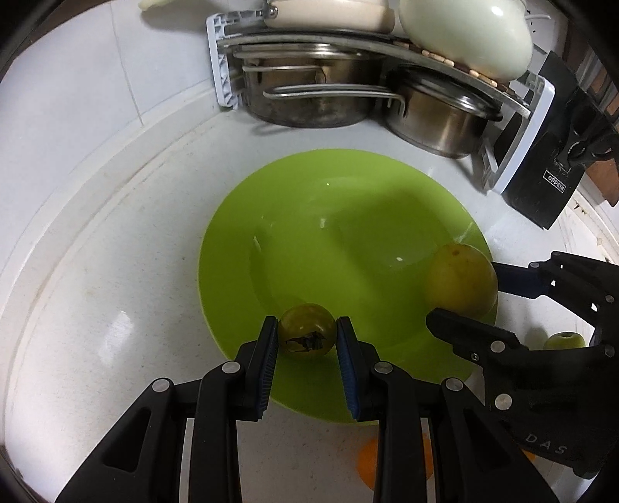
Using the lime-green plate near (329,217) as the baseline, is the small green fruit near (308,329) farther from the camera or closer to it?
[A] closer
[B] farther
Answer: [A] closer
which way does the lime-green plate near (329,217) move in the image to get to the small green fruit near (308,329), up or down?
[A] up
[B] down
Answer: [B] down
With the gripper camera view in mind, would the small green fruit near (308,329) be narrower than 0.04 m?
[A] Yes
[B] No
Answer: [A] Yes
